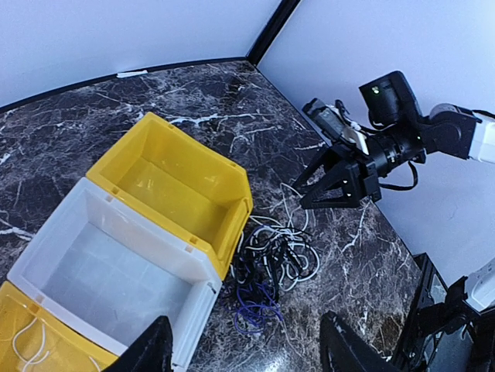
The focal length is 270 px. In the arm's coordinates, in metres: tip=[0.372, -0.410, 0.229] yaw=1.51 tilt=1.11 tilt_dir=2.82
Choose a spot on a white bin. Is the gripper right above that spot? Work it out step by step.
White bin: pixel (100, 266)
Spot straight below the gripper: (157, 341)
Gap right in the picture ≈ -0.073 m
Gap up in the picture ≈ 0.072 m
Picture right, in the arm's axes = (cos(yaw), sin(yaw)) = (cos(1.51), sin(1.51)) = (0.061, 0.998)
Picture up, in the arm's axes = (-sin(yaw), cos(yaw)) = (-0.998, 0.061)
Move = gap right × picture right + gap up × picture up = -0.073 × (0.061, 0.998) + 0.072 × (-0.998, 0.061) = (-0.076, -0.068) m
New position = tip + move = (0.372, -0.410) + (-0.076, -0.068) = (0.296, -0.478) m
Distance to move = √((-0.076)² + (-0.068)²) = 0.102 m
Lined up (within 0.02 m)? 0.102 ≥ 0.02, so no
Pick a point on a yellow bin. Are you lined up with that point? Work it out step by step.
Yellow bin: pixel (193, 191)
Spot straight below the gripper: (157, 341)
Gap right in the picture ≈ 0.025 m
Gap up in the picture ≈ 0.200 m
Picture right, in the arm's axes = (cos(yaw), sin(yaw)) = (cos(1.51), sin(1.51)) = (0.061, 0.998)
Picture up, in the arm's axes = (-sin(yaw), cos(yaw)) = (-0.998, 0.061)
Move = gap right × picture right + gap up × picture up = 0.025 × (0.061, 0.998) + 0.200 × (-0.998, 0.061) = (-0.198, 0.037) m
New position = tip + move = (0.372, -0.410) + (-0.198, 0.037) = (0.174, -0.373) m
Distance to move = √((-0.198)² + 0.037²) = 0.201 m
Lined up (within 0.02 m)? 0.201 ≥ 0.02, so no
